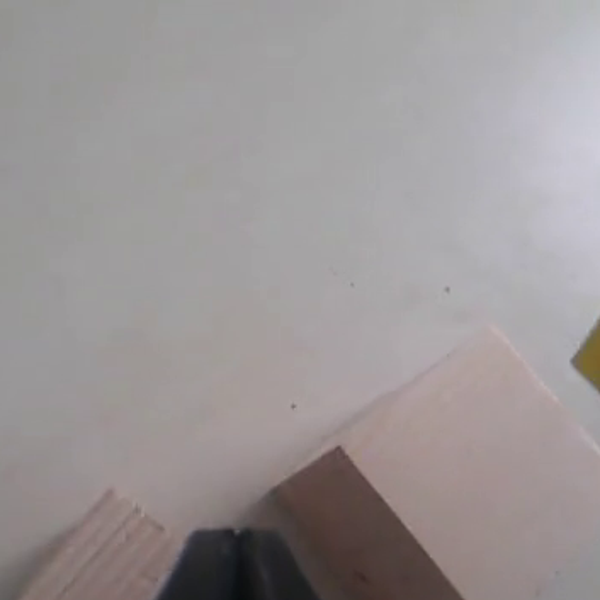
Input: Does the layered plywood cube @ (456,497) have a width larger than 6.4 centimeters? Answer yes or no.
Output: yes
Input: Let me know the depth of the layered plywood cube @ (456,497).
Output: The depth is 11.0 inches.
